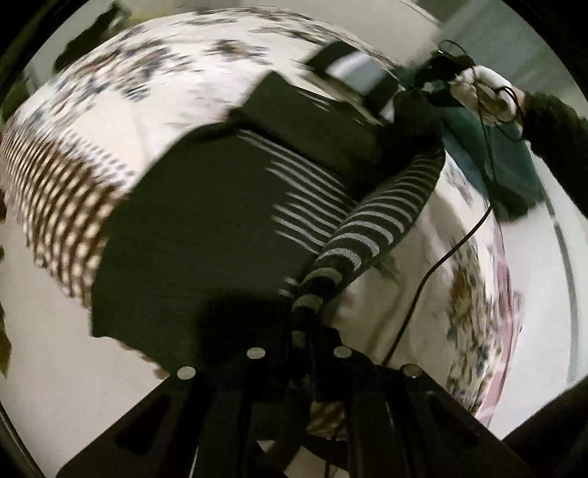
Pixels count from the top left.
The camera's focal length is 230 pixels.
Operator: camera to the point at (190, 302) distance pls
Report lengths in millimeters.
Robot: around 216mm
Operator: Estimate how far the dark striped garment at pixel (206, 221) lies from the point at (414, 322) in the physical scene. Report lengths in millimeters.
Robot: around 351mm
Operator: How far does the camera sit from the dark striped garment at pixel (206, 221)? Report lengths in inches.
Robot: around 9.8in
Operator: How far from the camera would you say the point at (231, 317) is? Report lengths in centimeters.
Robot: around 22.7cm
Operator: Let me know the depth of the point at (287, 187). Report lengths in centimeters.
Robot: around 31.2cm
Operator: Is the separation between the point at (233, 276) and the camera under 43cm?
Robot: yes
